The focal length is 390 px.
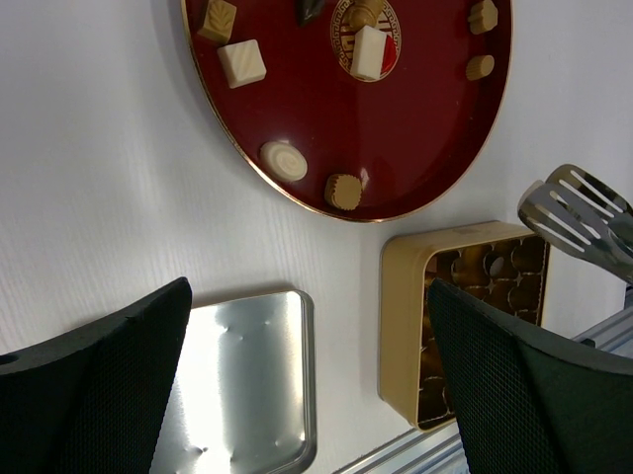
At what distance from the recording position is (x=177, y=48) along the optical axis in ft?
0.83

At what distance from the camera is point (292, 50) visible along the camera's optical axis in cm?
28.8

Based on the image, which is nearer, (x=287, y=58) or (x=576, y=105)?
(x=287, y=58)

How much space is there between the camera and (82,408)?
80mm

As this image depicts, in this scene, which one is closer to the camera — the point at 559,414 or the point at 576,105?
the point at 559,414

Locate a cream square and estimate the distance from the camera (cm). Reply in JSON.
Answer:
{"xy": [242, 62], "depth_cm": 25.9}

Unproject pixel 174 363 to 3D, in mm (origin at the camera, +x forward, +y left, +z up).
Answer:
(132, 49, -43)

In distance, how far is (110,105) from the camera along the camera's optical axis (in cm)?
24.2

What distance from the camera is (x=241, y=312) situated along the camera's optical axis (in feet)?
1.01

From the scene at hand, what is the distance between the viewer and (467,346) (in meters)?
0.11

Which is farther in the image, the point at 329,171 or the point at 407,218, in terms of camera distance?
the point at 407,218

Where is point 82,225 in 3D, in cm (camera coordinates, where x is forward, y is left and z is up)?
(24.7, 15.1, 0.9)

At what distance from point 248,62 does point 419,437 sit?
0.43m

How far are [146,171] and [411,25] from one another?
253mm

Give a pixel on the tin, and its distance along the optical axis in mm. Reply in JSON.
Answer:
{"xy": [401, 326], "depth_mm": 356}

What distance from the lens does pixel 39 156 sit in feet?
0.75

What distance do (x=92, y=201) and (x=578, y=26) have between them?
538 millimetres

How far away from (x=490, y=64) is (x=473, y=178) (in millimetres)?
111

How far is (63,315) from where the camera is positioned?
0.25m
